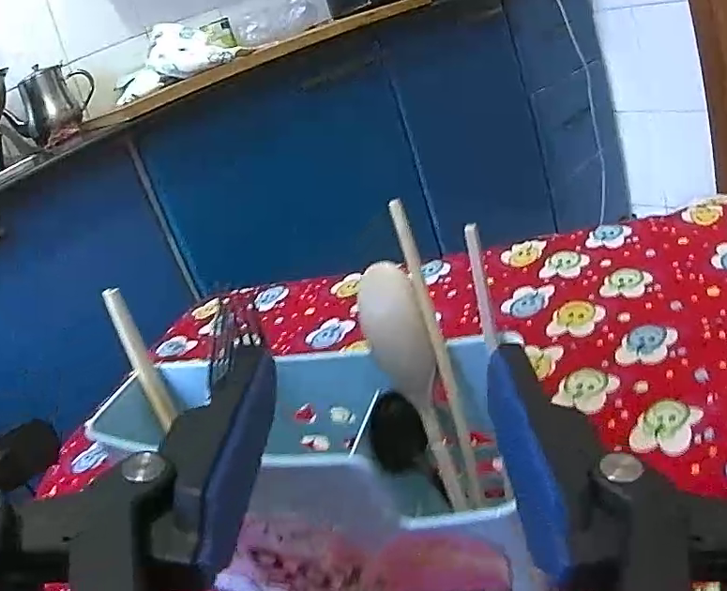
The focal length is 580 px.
The depth of pixel (5, 165) is 33.4 inches.
Seen from the camera, of pixel (713, 400) and pixel (509, 17) the further one is pixel (509, 17).
The image puts pixel (284, 310) at a depth of 20.8 inches.
Measured from the camera, pixel (309, 435) is 10.7 inches away.
